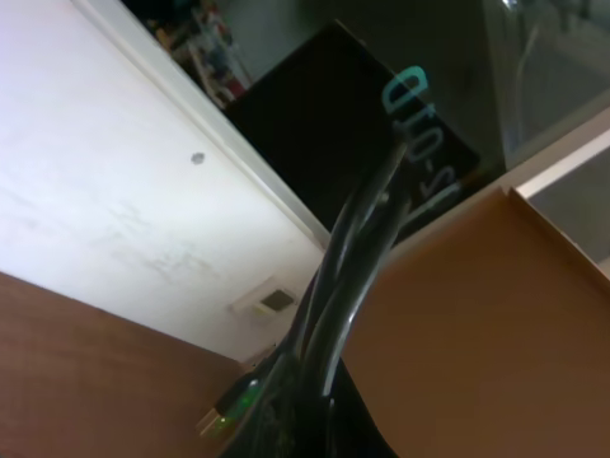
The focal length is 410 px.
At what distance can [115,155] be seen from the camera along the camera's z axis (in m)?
0.560

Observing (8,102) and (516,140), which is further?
(516,140)

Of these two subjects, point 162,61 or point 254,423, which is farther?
point 162,61

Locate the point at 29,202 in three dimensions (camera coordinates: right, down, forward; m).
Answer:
(-0.368, -0.035, 0.558)

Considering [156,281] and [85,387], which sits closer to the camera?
[85,387]

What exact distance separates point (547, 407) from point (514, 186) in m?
0.464

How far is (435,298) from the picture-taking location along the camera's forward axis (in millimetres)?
925

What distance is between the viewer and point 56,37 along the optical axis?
0.446m

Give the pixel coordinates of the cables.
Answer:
(355, 256)

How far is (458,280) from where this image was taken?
0.917 meters

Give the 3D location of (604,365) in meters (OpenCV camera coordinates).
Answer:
(0.531, 0.243, 0.708)

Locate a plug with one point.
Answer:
(234, 407)

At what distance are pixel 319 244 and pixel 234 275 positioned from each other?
18.5cm

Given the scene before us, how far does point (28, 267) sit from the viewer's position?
62.9 cm

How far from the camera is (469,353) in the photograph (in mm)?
835

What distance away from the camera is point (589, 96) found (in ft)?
2.946

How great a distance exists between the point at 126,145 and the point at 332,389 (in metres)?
0.559

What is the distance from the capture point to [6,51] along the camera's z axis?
437 millimetres

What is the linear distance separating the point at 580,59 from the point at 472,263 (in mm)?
484
